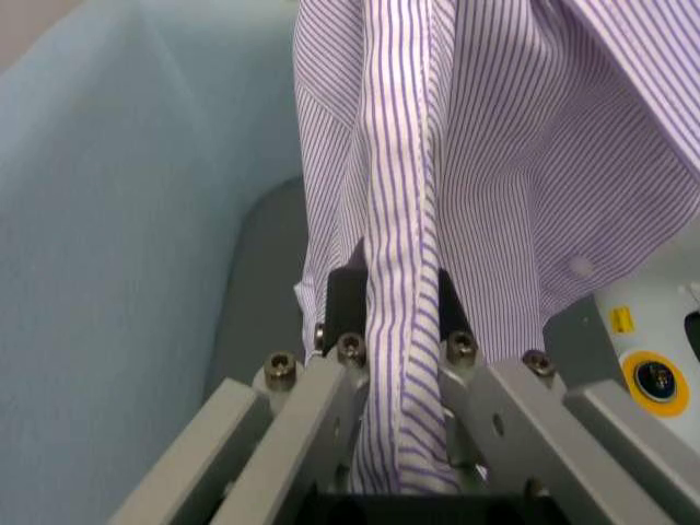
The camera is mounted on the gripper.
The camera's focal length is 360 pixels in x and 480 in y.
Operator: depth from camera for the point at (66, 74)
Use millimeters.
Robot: 475 mm.
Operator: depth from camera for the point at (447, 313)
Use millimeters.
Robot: 110 mm.
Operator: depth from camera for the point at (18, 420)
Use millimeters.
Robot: 364 mm.
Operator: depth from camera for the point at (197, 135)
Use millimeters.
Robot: 671 mm.
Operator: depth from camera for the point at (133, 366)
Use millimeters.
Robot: 507 mm.
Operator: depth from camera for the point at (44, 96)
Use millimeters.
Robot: 448 mm.
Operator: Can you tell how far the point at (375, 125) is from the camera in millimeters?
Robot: 105 mm.
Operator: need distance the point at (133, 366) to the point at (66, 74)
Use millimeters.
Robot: 314 mm.
